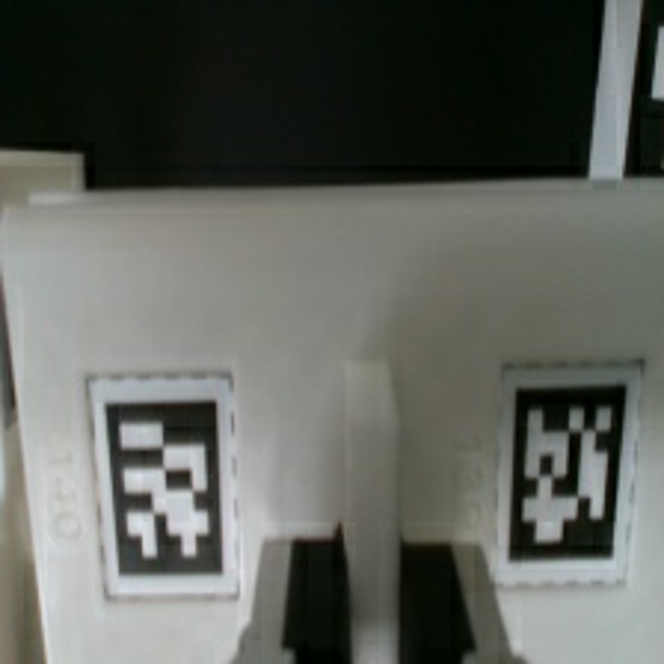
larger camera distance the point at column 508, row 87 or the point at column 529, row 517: The point at column 508, row 87.
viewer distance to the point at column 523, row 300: 7.7cm.
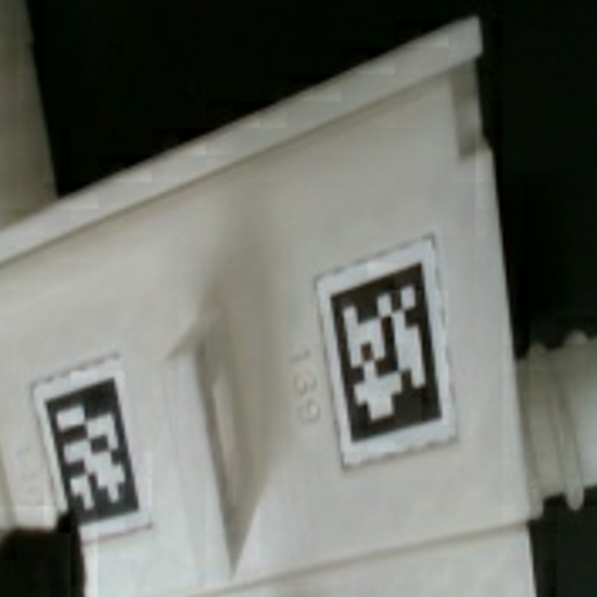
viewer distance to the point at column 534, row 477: 12.7cm.
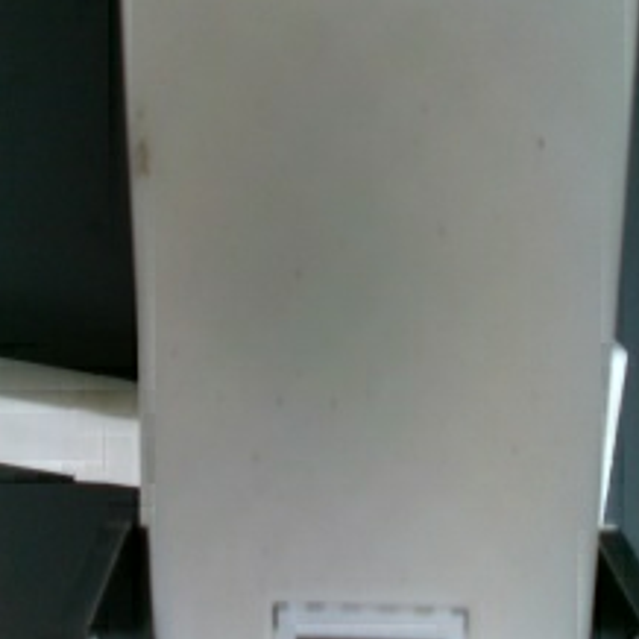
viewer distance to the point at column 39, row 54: 23.5cm.
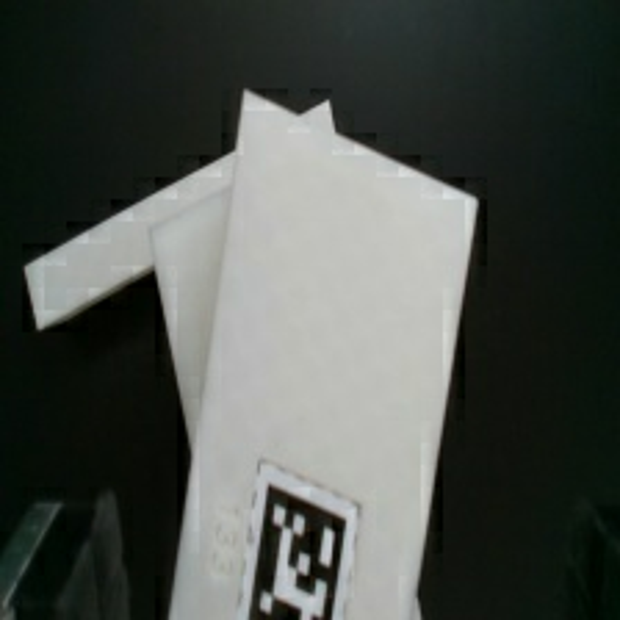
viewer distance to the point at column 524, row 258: 28.5cm.
